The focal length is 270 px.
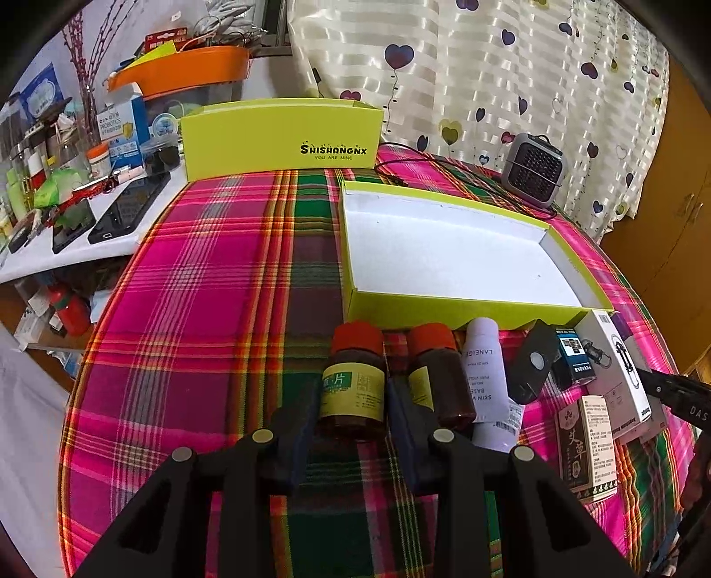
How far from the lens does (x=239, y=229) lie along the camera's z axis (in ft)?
0.755

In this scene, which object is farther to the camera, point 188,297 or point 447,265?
point 447,265

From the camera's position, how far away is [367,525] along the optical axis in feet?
0.331

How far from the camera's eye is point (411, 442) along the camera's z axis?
0.078 m

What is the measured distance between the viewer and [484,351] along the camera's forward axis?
14.8 centimetres

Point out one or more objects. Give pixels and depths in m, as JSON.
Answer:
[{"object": "open yellow-green tray", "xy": [444, 306], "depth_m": 0.160}, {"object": "table", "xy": [213, 284], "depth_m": 0.183}, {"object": "yellow label", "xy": [353, 382], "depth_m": 0.115}]

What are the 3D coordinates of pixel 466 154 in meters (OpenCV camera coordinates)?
(0.328, -0.451, 0.637)

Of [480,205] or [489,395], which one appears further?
[480,205]

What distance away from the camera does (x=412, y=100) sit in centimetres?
44.9

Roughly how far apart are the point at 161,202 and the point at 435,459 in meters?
0.373

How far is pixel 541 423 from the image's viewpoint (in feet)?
0.465

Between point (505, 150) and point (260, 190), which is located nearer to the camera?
point (260, 190)

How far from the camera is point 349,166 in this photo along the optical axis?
35.8cm

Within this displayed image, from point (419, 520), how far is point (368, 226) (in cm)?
23.6

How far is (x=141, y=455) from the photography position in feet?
0.327

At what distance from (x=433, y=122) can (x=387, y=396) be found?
0.709m

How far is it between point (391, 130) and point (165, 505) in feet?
2.122

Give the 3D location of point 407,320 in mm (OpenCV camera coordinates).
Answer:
(35, 6, 169)
